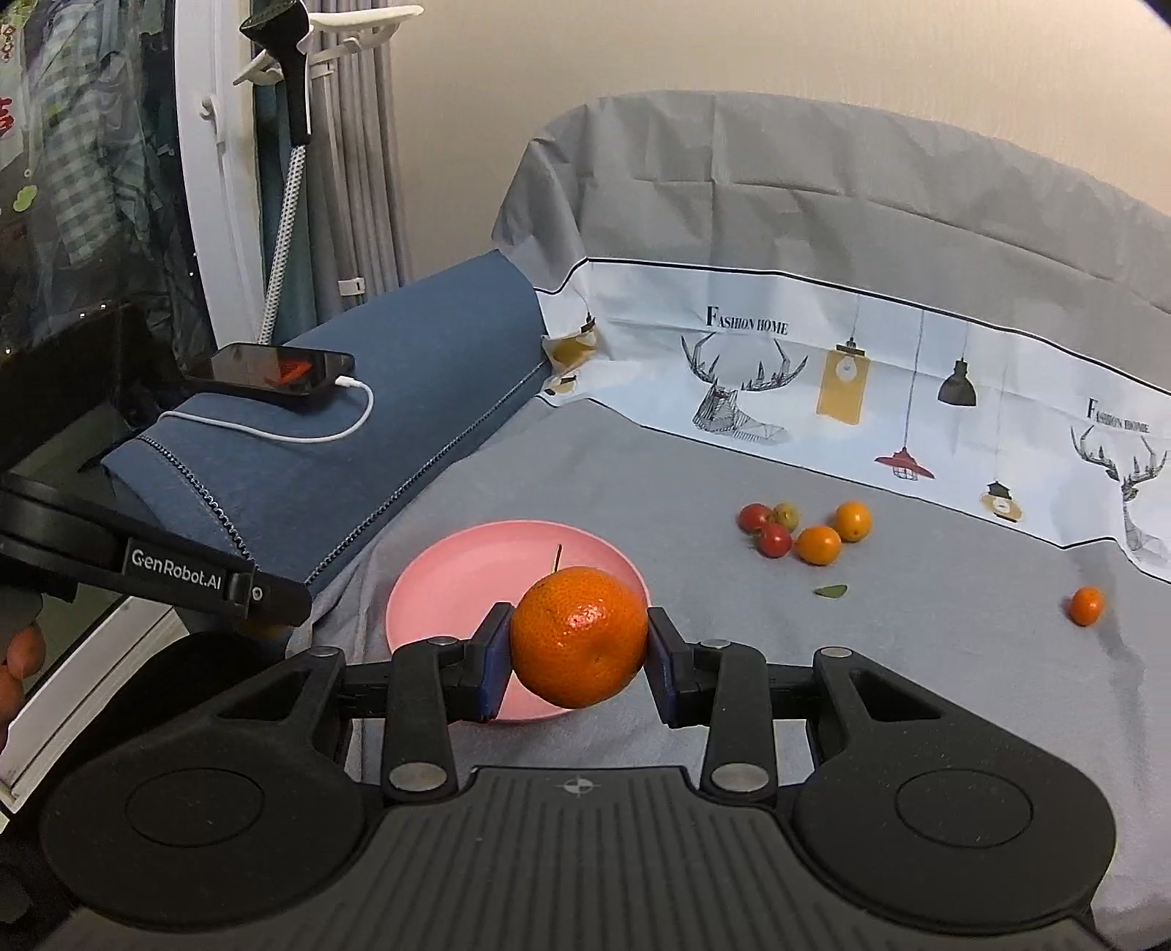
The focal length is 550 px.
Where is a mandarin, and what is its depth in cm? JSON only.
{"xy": [579, 635], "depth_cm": 12.0}
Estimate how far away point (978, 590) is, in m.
0.418
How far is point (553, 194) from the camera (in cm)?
70.3
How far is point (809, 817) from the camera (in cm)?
4.8
